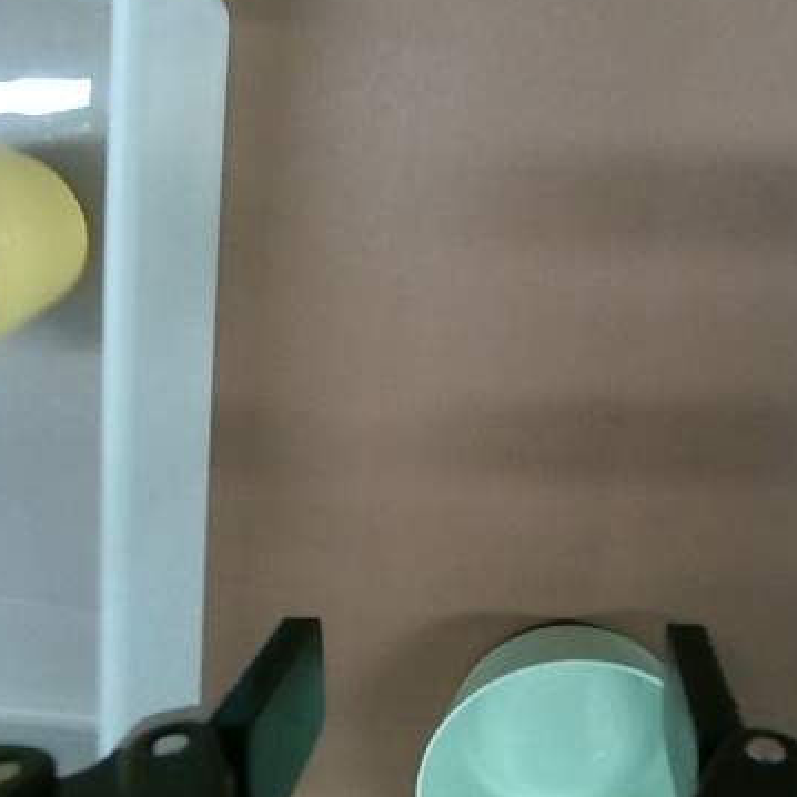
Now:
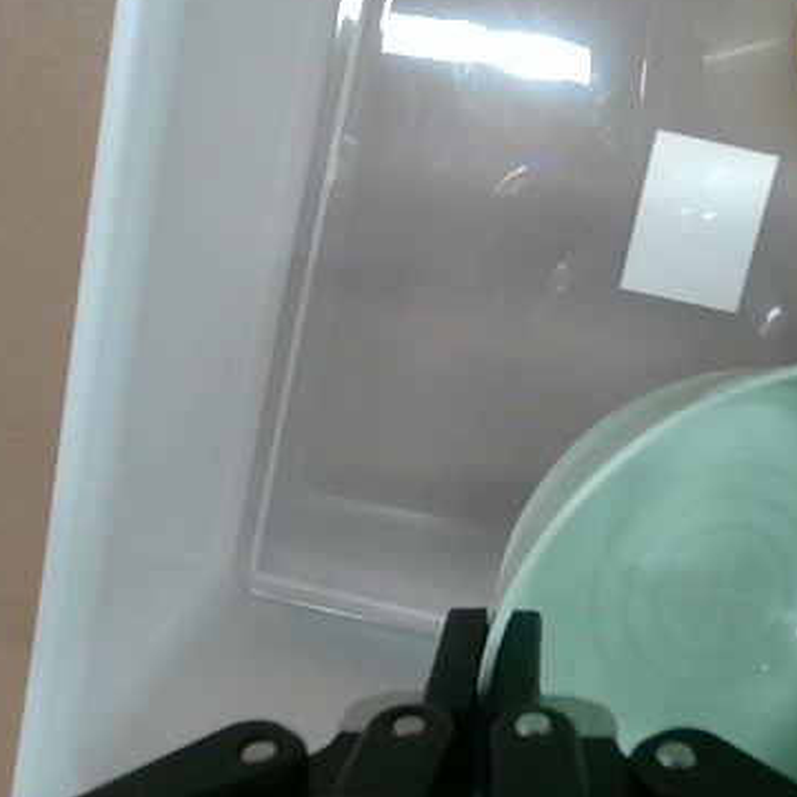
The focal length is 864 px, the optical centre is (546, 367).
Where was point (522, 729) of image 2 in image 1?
on the gripper
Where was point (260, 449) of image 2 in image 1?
out of view
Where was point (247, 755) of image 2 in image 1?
on the gripper
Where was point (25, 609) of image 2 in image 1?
out of view
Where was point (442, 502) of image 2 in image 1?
out of view
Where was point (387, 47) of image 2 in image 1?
out of view
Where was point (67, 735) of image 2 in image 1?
out of view
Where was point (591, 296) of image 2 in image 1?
out of view
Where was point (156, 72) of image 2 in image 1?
out of view
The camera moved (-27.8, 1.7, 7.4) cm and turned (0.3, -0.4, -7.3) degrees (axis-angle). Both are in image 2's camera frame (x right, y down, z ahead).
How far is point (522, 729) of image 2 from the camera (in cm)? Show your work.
In image 1: it moves with the camera, so can't triangulate
Depth by eye ≈ 11.8 cm
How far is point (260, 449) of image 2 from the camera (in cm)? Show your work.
In image 1: out of view, so can't triangulate
Depth by eye ≈ 26.5 cm
